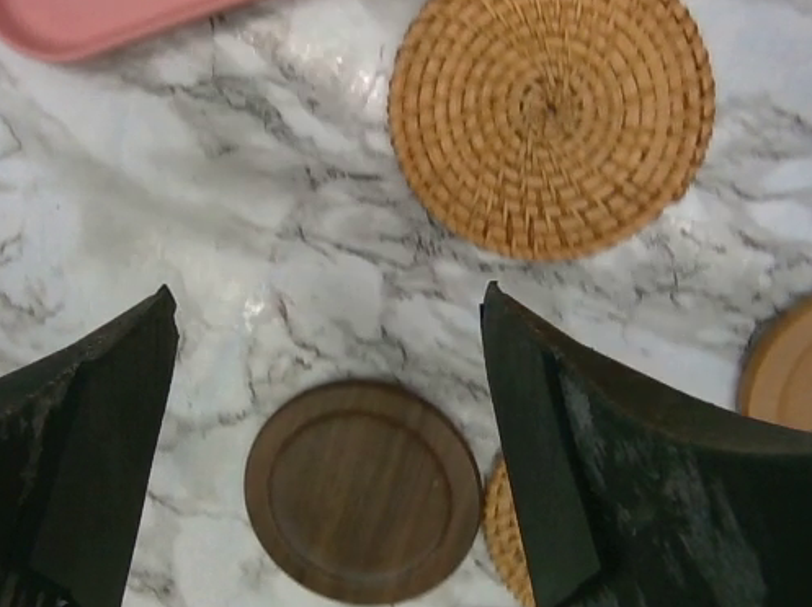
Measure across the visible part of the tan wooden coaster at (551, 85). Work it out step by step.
Physical size ≈ 10.6 cm
Edges: (405, 173), (696, 27)
Size in pixels = √((696 - 405)² + (173 - 27)²) = 326 px
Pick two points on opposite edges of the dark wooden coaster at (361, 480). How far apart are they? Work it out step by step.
Physical size ≈ 8.9 cm
Edges: (245, 492), (481, 492)
Size in pixels = 481 - 245 = 236 px
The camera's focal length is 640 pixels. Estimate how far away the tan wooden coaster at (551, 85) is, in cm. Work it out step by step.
Distance from the camera = focal length × physical size / size in pixels = 640 × 10.6 / 326 = 20.8 cm
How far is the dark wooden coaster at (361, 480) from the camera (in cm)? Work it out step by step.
Distance from the camera = focal length × physical size / size in pixels = 640 × 8.9 / 236 = 24.1 cm
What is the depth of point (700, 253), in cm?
22.1
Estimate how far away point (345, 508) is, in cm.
24.2
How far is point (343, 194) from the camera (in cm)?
23.4
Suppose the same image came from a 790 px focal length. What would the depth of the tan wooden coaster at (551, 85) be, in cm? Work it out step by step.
Distance from the camera = focal length × physical size / size in pixels = 790 × 10.6 / 326 = 25.7 cm
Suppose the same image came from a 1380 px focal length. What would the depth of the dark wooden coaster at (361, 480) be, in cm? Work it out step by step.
Distance from the camera = focal length × physical size / size in pixels = 1380 × 8.9 / 236 = 52.0 cm
